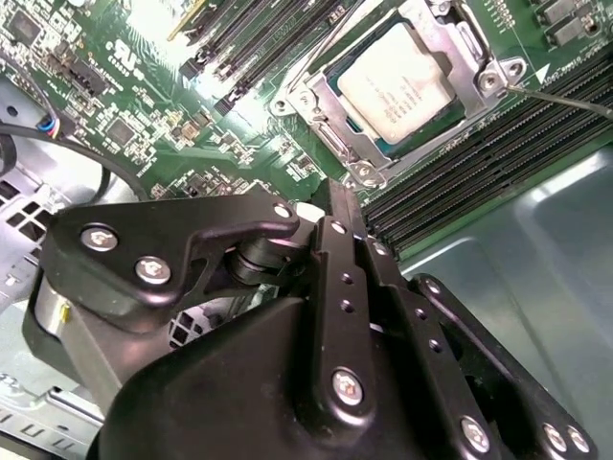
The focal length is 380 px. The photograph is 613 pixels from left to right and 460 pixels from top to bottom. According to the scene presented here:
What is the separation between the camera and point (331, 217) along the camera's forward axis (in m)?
0.128

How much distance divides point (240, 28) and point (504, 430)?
173 mm

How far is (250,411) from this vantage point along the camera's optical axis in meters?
0.061

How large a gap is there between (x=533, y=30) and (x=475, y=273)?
0.377ft

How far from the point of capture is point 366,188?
0.210m

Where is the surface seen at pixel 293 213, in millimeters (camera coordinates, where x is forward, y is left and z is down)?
(119, 4, -4)

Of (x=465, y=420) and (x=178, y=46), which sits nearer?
(x=465, y=420)

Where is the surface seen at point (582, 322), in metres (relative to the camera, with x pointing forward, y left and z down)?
(0.144, -0.107, 0.037)

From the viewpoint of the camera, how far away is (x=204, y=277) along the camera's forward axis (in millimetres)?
103

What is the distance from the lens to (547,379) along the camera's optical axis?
139 mm

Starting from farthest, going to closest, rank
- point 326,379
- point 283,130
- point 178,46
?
point 283,130, point 178,46, point 326,379

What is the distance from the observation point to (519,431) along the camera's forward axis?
8.2cm

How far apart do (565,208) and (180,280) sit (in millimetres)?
191

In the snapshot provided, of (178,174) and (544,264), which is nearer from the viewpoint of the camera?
(544,264)

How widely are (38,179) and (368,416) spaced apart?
0.835 feet

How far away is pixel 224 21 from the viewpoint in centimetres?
16.4

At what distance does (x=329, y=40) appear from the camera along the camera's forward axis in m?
0.168

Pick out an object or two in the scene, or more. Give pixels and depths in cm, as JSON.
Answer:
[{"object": "cpu", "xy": [407, 80], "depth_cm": 16.9}]
